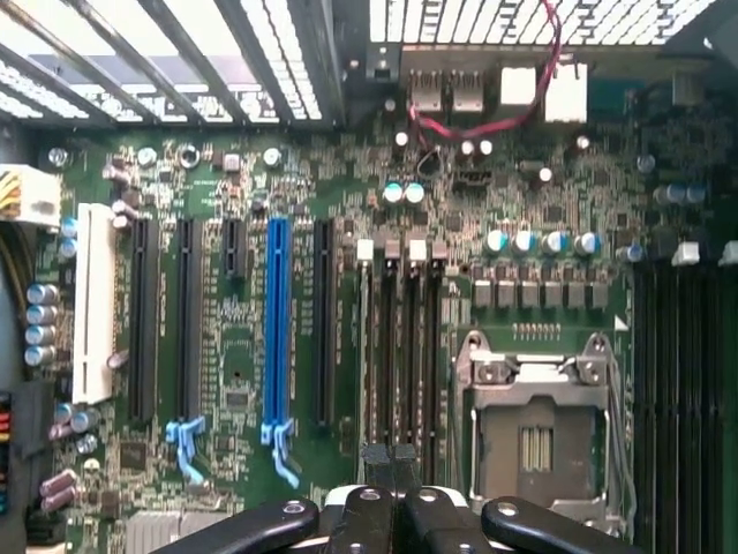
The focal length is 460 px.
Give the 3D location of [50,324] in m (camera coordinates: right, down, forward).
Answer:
(-0.147, 0.020, 0.208)

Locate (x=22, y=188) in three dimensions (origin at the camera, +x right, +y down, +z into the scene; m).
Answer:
(-0.145, -0.039, 0.188)

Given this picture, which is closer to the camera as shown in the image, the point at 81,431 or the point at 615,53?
the point at 615,53

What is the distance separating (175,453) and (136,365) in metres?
0.04

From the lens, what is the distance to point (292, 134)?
0.691ft

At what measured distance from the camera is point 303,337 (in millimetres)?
208

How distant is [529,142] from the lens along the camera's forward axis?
208 millimetres

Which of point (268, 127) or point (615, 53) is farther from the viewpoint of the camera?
point (268, 127)

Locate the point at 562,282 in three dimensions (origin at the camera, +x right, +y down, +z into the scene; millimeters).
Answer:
(88, 0, 206)

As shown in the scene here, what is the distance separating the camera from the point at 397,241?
190mm

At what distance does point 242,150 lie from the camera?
0.21m

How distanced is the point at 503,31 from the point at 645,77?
0.243ft

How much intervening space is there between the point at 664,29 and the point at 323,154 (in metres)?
0.14

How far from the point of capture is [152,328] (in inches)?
8.05

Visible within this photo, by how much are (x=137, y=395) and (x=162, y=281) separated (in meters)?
0.05

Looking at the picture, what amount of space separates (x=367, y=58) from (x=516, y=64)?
6.0 cm

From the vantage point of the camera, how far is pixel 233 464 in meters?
0.21

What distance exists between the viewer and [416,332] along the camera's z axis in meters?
0.20

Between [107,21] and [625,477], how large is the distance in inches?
10.25

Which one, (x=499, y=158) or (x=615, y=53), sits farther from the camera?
(x=499, y=158)

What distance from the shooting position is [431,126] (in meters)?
0.20
